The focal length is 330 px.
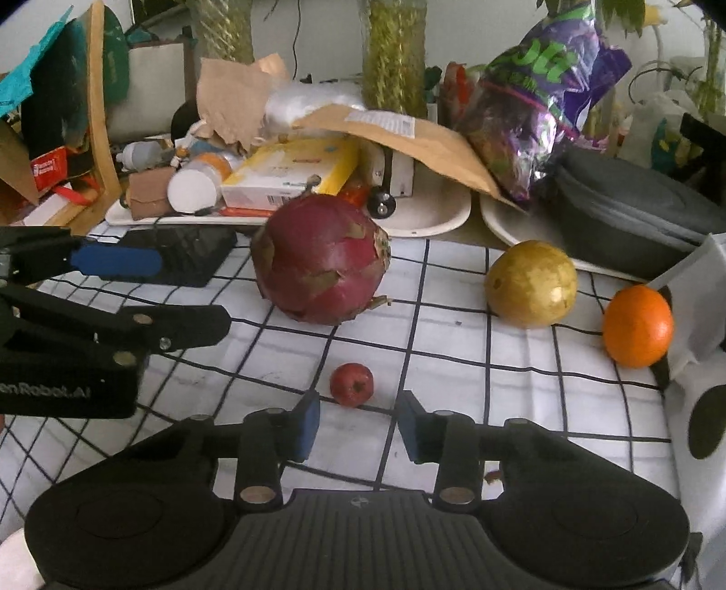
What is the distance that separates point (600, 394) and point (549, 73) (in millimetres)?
249

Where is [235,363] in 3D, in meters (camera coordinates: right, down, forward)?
(-0.073, 0.028, 0.192)

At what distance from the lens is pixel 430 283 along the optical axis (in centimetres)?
22.8

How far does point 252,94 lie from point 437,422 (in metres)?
0.388

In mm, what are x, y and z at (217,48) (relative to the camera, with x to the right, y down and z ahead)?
(-184, -348, 311)

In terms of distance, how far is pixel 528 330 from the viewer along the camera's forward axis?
19.5cm

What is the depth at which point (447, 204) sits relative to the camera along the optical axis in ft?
0.931

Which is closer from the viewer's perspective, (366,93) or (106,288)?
(106,288)

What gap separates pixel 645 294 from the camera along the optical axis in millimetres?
148

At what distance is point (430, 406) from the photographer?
167 millimetres

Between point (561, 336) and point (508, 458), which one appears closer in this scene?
point (508, 458)

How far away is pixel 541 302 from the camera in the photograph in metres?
0.167

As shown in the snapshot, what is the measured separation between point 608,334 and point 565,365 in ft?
0.119

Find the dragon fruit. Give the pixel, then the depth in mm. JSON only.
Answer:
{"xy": [320, 259], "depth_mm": 163}

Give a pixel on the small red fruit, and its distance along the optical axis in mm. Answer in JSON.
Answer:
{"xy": [352, 384], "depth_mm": 163}

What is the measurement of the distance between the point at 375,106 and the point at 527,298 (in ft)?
0.914

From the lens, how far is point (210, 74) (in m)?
0.270

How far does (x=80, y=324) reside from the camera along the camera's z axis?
0.252ft

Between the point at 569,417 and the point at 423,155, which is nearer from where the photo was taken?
the point at 569,417
